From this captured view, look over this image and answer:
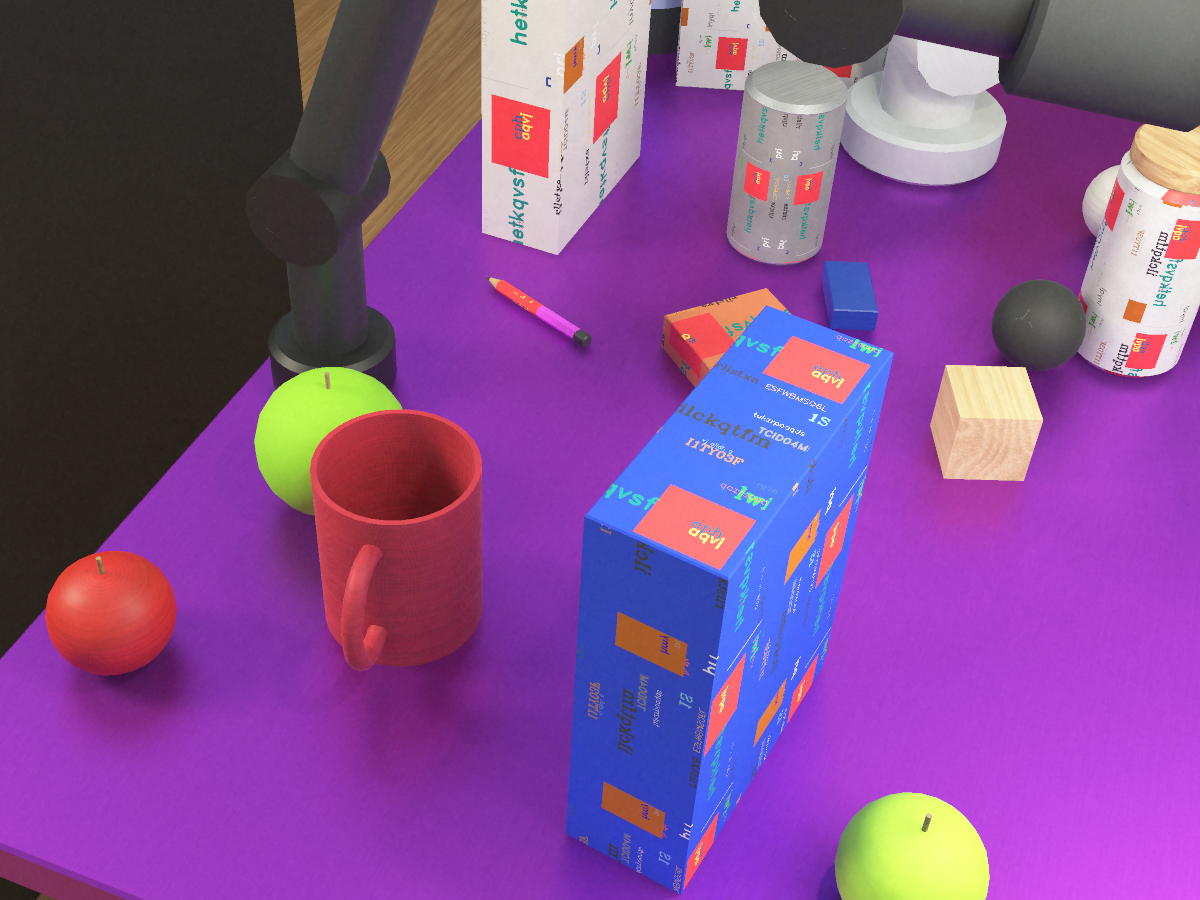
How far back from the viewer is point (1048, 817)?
717mm

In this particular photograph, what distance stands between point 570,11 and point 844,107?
0.612 ft

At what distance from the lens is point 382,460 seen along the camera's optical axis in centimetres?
77.5

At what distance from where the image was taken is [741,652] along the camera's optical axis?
60.2cm

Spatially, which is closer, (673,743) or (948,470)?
(673,743)

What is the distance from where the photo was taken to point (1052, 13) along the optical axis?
1.856 feet

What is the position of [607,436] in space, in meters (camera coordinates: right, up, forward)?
(0.004, 0.008, 0.901)

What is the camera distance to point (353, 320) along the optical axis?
88.1 centimetres

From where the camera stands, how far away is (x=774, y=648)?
65.5 centimetres

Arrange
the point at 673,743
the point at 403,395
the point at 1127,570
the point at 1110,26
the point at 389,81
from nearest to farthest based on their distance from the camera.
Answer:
the point at 1110,26 → the point at 673,743 → the point at 389,81 → the point at 1127,570 → the point at 403,395

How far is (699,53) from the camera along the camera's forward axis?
47.01 inches

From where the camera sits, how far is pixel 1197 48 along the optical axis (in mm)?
565

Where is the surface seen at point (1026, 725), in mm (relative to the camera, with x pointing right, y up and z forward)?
(211, -136, 757)

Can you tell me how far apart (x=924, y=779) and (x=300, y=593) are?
1.077 ft

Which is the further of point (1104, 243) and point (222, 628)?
point (1104, 243)

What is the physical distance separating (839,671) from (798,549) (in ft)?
0.575

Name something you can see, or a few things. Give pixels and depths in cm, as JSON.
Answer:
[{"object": "pencil", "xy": [541, 312], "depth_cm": 97.6}, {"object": "can", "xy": [785, 161], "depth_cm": 98.0}]

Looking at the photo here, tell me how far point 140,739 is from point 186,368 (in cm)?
80.0
